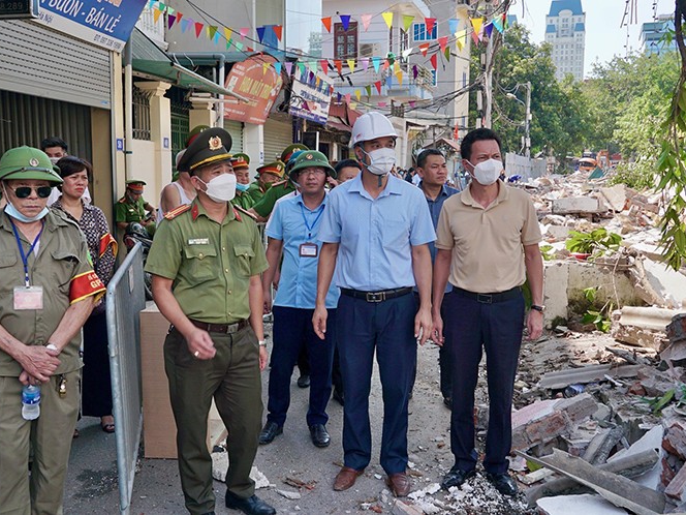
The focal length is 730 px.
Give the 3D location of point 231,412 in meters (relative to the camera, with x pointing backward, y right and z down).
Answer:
(-3.82, -0.58, 0.80)

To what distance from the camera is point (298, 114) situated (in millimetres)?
18291

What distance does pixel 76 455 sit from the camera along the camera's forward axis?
4653 mm

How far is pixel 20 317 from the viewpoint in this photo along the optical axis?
319 centimetres

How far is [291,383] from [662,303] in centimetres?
437

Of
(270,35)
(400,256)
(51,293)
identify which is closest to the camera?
(51,293)

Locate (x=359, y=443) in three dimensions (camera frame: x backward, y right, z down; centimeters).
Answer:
(-437, 10, 111)

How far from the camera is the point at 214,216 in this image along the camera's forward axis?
374 cm

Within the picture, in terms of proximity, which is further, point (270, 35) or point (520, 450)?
point (270, 35)

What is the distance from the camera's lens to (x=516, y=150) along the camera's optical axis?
51.2m

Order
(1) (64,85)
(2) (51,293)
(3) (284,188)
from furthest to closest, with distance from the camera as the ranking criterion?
(1) (64,85), (3) (284,188), (2) (51,293)

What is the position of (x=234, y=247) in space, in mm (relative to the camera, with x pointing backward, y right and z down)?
(-3749, -555, -50)

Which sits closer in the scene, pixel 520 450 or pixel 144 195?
pixel 520 450

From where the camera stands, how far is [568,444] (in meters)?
4.60

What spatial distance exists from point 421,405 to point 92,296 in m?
3.26

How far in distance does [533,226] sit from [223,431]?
244cm

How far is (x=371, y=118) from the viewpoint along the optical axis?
430 centimetres

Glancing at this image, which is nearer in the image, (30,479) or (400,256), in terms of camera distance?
(30,479)

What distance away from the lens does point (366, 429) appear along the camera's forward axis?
4396 millimetres

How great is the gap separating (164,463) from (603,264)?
602cm

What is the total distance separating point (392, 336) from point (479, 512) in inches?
42.9

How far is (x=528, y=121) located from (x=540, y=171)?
14058 mm

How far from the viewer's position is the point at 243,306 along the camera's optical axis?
377 centimetres
